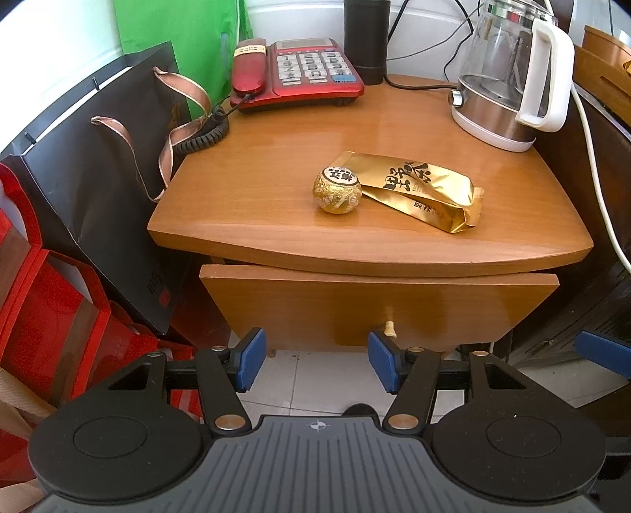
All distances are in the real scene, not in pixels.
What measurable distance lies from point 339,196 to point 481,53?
276mm

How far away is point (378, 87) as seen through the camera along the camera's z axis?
1.308ft

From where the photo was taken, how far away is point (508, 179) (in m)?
0.266

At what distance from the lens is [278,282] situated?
24.1 cm

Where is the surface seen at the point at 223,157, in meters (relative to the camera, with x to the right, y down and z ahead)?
(-0.100, -0.115, 0.289)

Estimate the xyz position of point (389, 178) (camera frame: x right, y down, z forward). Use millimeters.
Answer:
(60, -72, 230)

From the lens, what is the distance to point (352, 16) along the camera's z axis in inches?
12.35

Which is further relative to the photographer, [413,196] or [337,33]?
[337,33]

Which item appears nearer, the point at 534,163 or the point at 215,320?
the point at 534,163

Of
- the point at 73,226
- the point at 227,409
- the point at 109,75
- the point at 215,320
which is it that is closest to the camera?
the point at 227,409

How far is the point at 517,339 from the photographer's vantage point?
39.1 cm

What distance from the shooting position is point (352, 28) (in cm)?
33.2

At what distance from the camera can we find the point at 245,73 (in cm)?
30.6

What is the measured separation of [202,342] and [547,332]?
1.928 ft

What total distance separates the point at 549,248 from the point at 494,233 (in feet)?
0.221

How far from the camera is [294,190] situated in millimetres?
253

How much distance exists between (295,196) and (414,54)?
42.2 cm

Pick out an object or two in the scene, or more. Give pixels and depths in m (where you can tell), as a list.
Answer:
- red telephone (300, 71): 0.338 m
- gold foil pouch (426, 190): 0.221 m
- black flask (367, 40): 0.341 m
- gold foil ball (337, 190): 0.209 m
- small pale knob (389, 328)
- glass kettle (509, 79)
